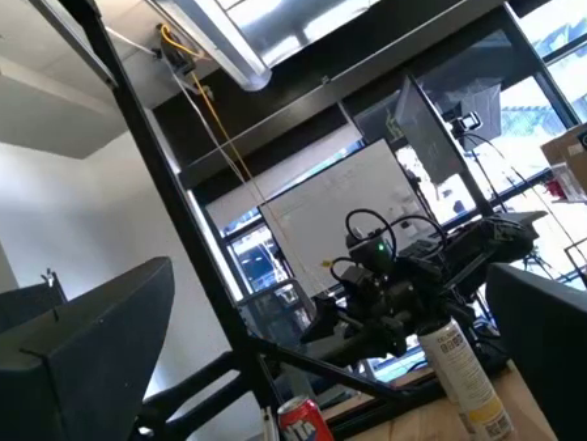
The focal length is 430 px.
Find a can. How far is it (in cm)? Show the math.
Pixel: (310, 422)
Edge pixels: (279, 418), (322, 418)
Apparent size = 322 - 279 = 43 px
Physical size: about 6.7 cm
Depth = focal length * physical size / apparent size = 430 * 6.7 / 43 = 67.0 cm
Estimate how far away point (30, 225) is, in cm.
223.3
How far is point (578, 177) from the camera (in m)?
2.090
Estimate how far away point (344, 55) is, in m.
3.208
